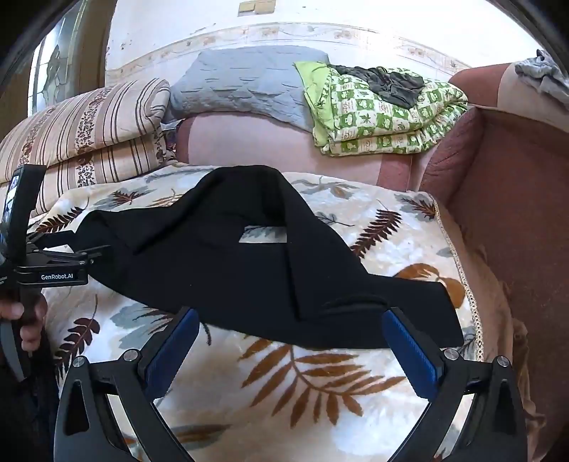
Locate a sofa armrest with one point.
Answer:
(498, 178)

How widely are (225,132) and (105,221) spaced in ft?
1.565

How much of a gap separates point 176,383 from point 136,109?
0.615 metres

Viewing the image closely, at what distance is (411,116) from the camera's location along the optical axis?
418 millimetres

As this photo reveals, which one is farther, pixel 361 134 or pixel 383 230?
pixel 361 134

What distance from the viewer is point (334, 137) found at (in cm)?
48.0

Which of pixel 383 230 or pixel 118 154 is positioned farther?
pixel 118 154

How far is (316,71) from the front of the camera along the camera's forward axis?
20.07 inches

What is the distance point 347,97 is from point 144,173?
0.605m

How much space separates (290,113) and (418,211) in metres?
0.428

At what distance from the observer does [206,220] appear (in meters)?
0.323

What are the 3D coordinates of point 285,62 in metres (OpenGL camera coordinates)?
(-0.013, 0.592, -0.526)

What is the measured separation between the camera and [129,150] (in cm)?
45.9

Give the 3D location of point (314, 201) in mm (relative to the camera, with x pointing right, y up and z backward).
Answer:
(50, 88, -438)

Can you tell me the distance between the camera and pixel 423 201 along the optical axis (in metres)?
0.491

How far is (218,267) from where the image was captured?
246 mm

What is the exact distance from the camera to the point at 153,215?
0.302 meters

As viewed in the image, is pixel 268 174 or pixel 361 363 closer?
pixel 361 363
